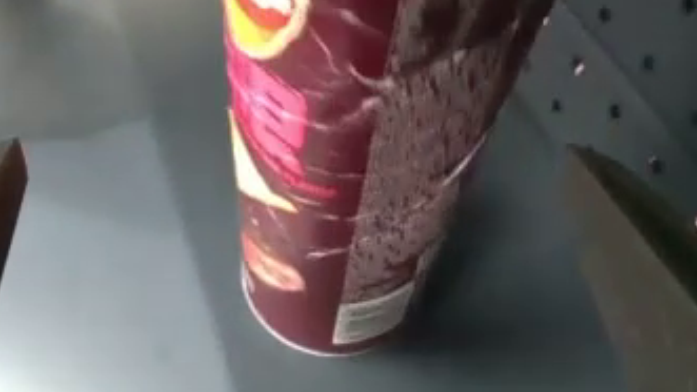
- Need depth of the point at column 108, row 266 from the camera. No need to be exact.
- Roughly 26 centimeters from the viewpoint.
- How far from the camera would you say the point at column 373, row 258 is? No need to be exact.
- Roughly 19 centimeters from the viewpoint.
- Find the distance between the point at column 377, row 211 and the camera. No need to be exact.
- Approximately 16 centimeters.
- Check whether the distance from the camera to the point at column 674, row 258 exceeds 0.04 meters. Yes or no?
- yes
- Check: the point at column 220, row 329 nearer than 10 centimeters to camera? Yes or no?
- no
